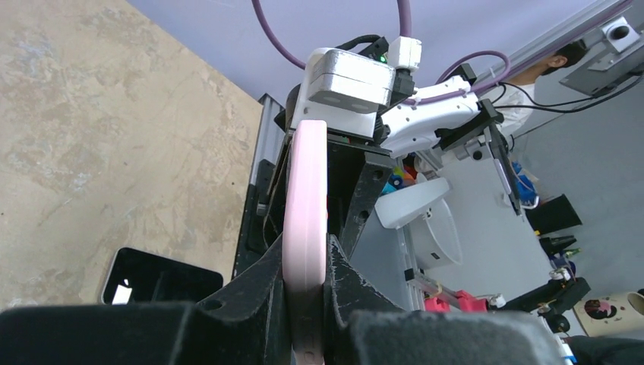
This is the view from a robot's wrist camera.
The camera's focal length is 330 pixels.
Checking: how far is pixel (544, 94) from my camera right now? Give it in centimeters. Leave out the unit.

262.1

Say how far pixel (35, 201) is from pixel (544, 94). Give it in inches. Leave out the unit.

124.9

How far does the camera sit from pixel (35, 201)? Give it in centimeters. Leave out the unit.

34.5

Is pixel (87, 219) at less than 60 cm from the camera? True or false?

true

